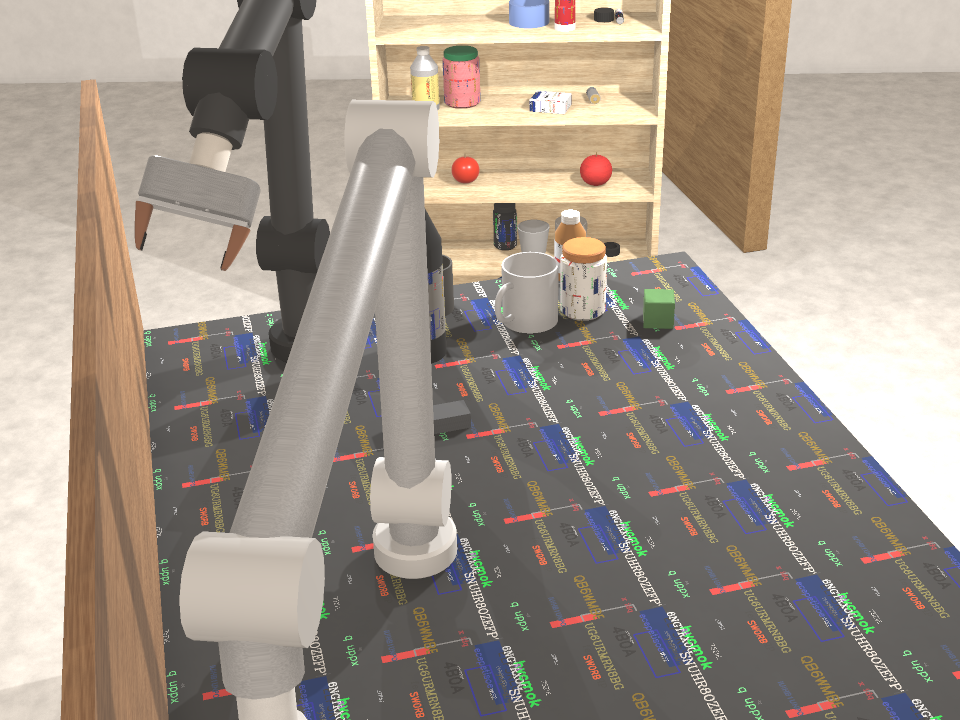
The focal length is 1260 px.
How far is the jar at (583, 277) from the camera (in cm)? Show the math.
Real size ≈ 12.8 cm
Endpoints: (582, 320), (584, 237)
Apparent size = √((584 − 582)² + (320 − 237)²) = 83 px
Distance from the camera = focal length × real size ÷ apparent size = 1260 × 12.8 ÷ 83 = 194.3 cm
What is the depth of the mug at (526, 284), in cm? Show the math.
Real size ≈ 13.0 cm
Endpoints: (526, 252), (526, 332)
Apparent size = 332 − 252 = 80 px
Distance from the camera = focal length × real size ÷ apparent size = 1260 × 13.0 ÷ 80 = 204.8 cm
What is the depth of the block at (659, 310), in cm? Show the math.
Real size ≈ 6.0 cm
Endpoints: (659, 289), (659, 328)
Apparent size = 328 − 289 = 39 px
Distance from the camera = focal length × real size ÷ apparent size = 1260 × 6.0 ÷ 39 = 193.8 cm
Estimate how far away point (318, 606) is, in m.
0.898
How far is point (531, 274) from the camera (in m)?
1.978
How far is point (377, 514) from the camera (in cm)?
142.7
